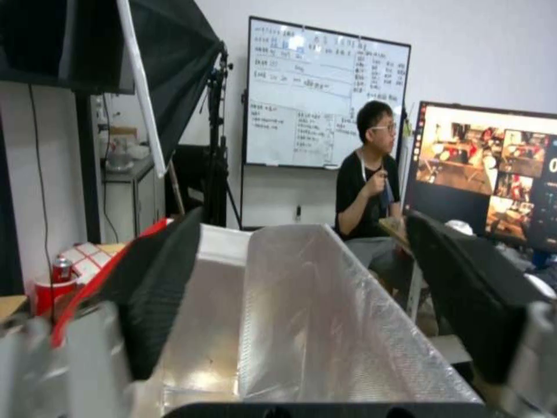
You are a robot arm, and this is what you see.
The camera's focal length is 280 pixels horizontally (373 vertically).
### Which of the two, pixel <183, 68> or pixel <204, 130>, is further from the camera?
Pixel <204, 130>

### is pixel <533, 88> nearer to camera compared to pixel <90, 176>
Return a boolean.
False

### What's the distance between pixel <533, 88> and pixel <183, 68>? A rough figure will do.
3.6 m

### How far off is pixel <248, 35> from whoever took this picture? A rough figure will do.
2.3 m

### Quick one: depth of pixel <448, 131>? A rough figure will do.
1.1 m

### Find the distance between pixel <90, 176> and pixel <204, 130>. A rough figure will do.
1.4 m

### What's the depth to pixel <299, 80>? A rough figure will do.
2.4 m

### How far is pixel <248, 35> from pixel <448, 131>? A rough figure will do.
1.8 m

